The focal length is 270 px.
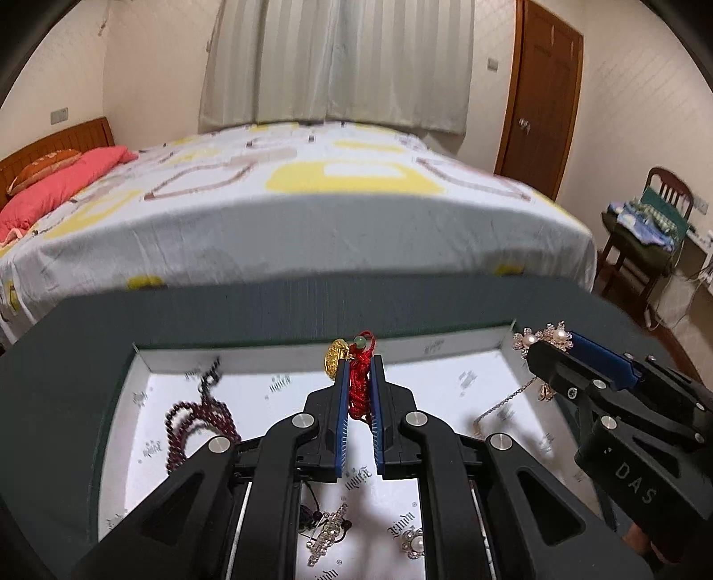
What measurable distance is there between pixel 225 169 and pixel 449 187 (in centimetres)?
45.0

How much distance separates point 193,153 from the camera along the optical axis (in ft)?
2.329

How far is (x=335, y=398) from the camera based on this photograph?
0.091 metres

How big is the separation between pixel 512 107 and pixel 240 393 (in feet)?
7.375

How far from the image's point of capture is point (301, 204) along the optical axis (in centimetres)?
32.1

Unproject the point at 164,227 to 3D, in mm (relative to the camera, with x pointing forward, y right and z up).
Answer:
(301, -273, 99)

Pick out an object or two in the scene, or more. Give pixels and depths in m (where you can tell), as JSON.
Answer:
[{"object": "bed", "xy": [312, 200], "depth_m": 0.322}, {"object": "chair", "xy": [628, 242]}, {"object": "dark grey table", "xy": [67, 379]}, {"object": "pearl stud", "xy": [415, 542]}, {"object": "gold pendant", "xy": [335, 354], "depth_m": 0.135}, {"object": "silver brooch", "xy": [328, 533]}]

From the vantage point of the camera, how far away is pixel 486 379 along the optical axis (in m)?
0.209

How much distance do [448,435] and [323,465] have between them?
0.036 metres

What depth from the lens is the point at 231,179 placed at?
403mm

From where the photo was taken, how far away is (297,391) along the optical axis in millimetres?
193

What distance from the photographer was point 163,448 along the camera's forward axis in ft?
0.453

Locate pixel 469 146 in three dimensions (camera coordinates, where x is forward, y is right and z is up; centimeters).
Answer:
(161.1, 77.7, 107.8)

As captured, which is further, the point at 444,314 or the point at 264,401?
the point at 444,314

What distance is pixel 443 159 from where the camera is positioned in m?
0.692

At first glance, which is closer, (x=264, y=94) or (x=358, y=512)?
(x=358, y=512)

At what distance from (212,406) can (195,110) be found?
187.3cm

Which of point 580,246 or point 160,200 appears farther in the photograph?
point 580,246
